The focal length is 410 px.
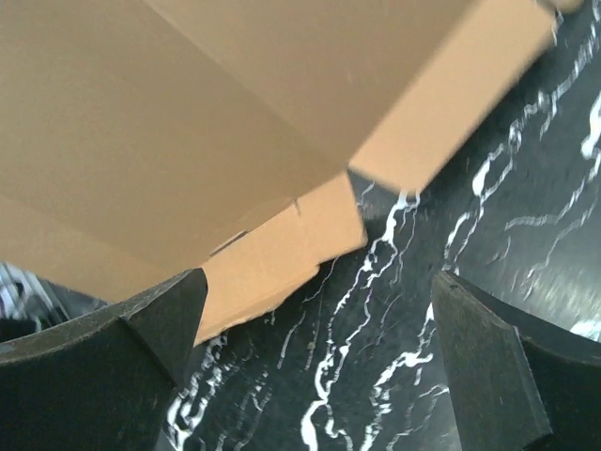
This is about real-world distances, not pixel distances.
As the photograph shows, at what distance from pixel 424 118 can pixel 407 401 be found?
197mm

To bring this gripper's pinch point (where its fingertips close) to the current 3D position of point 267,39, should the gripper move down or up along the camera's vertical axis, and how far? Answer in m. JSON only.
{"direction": "up", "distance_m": 0.131}

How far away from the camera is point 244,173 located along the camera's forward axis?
0.322 meters

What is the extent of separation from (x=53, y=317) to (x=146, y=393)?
63.4cm

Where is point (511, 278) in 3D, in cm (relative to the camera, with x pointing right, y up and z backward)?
(13.9, -3.5, -25.7)

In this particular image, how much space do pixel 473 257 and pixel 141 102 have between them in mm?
245

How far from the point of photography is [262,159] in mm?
314

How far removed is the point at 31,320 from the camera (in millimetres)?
624

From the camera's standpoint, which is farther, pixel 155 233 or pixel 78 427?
pixel 155 233

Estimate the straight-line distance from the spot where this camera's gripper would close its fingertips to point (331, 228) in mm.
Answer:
178

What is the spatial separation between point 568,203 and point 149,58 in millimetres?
276

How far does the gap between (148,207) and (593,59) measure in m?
0.344

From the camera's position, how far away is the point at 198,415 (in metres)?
0.395

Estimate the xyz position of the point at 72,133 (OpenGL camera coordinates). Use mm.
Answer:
(-148, 60, -279)

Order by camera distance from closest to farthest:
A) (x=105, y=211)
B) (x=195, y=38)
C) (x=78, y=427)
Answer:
(x=78, y=427), (x=195, y=38), (x=105, y=211)

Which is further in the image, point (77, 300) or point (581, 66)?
point (77, 300)

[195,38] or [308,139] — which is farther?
[308,139]

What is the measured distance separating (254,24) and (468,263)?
20.7 cm

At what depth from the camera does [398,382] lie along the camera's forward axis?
0.284 m

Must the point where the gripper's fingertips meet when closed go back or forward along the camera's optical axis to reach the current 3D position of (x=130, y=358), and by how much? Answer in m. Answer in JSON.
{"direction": "back", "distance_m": 0.051}

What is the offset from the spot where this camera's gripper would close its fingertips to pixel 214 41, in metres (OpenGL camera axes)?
(-0.056, 0.127, -0.096)

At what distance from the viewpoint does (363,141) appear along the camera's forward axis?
0.312m

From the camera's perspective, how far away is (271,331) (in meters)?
0.370

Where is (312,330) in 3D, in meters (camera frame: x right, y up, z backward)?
(0.011, -0.088, -0.343)

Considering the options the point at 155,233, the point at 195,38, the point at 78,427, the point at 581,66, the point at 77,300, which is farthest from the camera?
the point at 77,300

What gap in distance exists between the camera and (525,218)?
26.2 cm

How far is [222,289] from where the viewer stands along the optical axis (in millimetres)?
376
